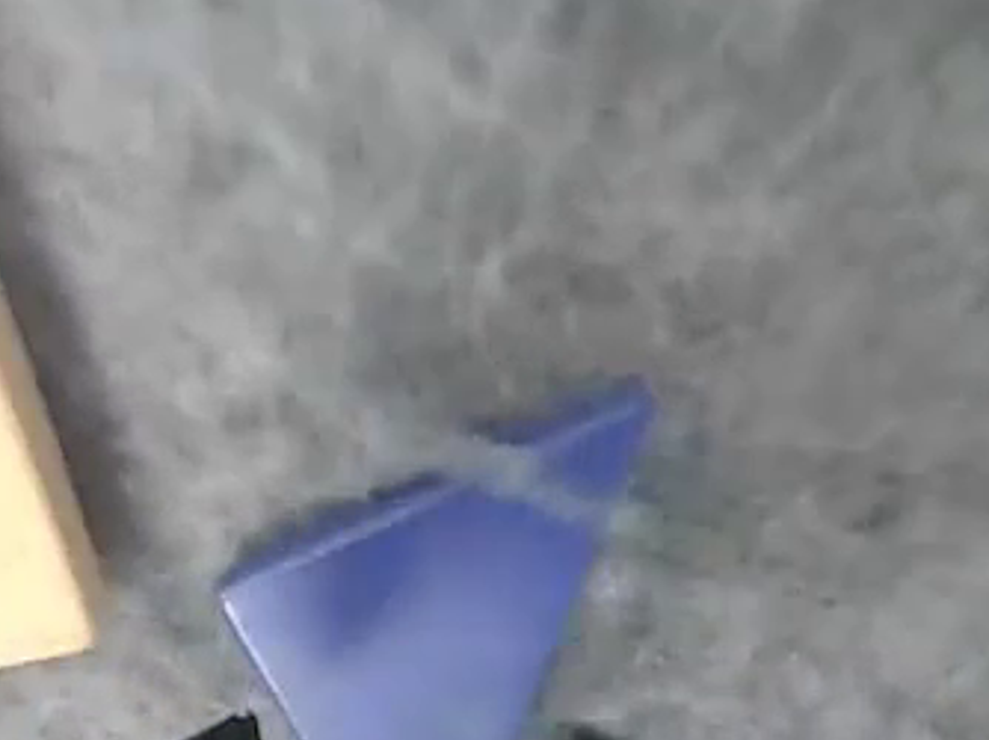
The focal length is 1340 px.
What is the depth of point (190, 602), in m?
0.141
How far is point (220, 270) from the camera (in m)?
0.124
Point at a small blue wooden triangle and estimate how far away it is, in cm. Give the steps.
Position in the image: (418, 623)
Opposite edges: (263, 544), (549, 665)
Size in the image = sqrt((549 - 263)^2 + (665 - 544)^2) = 311 px
True size ≈ 3.1 cm
Depth = focal length * true size / size in the image = 1340 * 3.1 / 311 = 13.4 cm
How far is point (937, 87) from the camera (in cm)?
11.4
